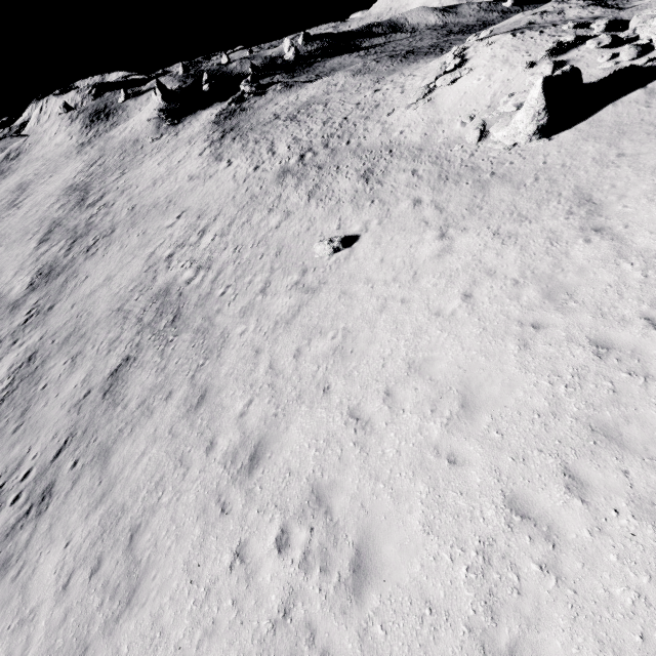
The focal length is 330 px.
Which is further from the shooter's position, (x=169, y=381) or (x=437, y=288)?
(x=169, y=381)

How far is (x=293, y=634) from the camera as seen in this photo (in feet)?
19.9

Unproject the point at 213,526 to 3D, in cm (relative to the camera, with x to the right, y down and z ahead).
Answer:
(-294, 511, 845)

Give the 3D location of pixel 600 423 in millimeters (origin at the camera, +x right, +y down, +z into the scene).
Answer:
(5143, 1811, 6199)

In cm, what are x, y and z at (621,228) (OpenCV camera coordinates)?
(837, -285, 935)

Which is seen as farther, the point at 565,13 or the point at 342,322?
the point at 565,13

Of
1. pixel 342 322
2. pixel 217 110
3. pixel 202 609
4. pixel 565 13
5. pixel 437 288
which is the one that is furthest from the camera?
pixel 217 110

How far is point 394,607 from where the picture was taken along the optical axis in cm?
571

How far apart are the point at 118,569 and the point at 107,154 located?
59467 millimetres

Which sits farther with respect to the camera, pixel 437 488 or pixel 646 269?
pixel 646 269

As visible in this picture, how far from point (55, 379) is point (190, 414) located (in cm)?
1060

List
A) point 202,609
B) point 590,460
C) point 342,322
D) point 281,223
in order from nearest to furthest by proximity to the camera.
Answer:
point 590,460
point 202,609
point 342,322
point 281,223

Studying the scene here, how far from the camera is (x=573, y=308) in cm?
825

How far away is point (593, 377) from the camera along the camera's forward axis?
684cm

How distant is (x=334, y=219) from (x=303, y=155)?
36.4ft

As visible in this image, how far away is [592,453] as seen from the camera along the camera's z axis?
233 inches

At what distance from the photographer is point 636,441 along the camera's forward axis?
18.9ft

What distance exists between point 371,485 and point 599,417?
4.72 m

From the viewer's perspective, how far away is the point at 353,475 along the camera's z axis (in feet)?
25.5

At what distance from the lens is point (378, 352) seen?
1025 centimetres

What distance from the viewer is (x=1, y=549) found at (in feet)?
35.8

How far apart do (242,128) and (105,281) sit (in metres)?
25.9

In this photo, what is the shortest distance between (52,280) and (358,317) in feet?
88.8
